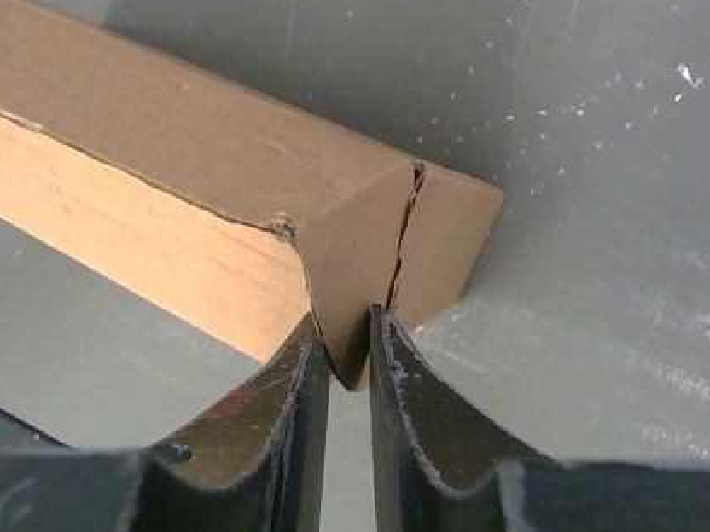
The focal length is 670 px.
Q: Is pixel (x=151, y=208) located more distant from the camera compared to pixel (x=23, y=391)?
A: No.
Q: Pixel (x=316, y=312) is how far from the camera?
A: Around 145 mm.
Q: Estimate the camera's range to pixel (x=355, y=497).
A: Around 365 mm.
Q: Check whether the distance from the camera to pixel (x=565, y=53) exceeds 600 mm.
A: No.
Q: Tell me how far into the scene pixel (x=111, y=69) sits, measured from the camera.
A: Around 193 mm.
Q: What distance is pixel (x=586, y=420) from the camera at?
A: Around 323 mm.
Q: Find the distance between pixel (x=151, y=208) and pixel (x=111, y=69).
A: Around 48 mm.
